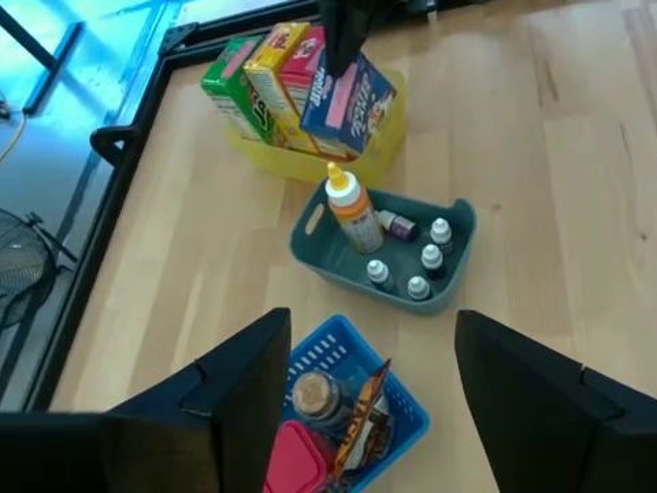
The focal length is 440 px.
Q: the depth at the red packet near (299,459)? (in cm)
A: The camera is 29 cm from the red packet near (299,459).
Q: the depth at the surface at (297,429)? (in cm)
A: The camera is 30 cm from the surface at (297,429).
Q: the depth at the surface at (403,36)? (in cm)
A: The camera is 58 cm from the surface at (403,36).
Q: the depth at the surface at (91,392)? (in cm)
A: The camera is 47 cm from the surface at (91,392).
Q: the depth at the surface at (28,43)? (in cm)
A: The camera is 261 cm from the surface at (28,43).
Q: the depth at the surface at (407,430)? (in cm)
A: The camera is 33 cm from the surface at (407,430).
